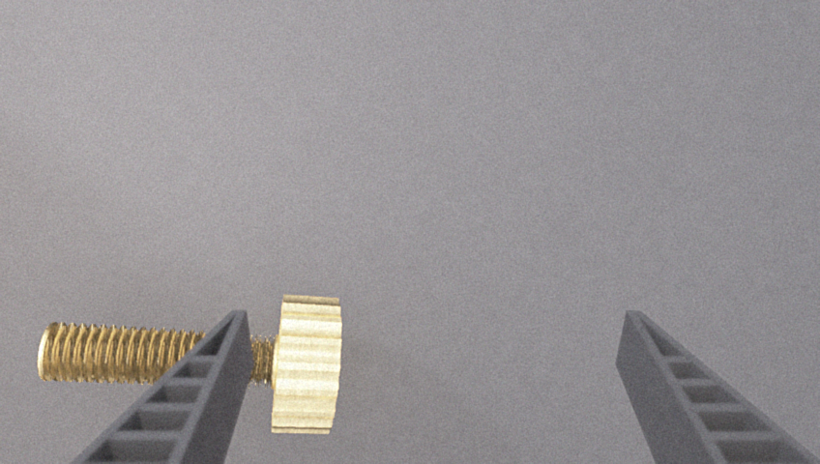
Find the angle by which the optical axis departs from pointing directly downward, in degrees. About 12°.
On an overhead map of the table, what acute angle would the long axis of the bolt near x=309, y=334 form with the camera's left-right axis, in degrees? About 5°.
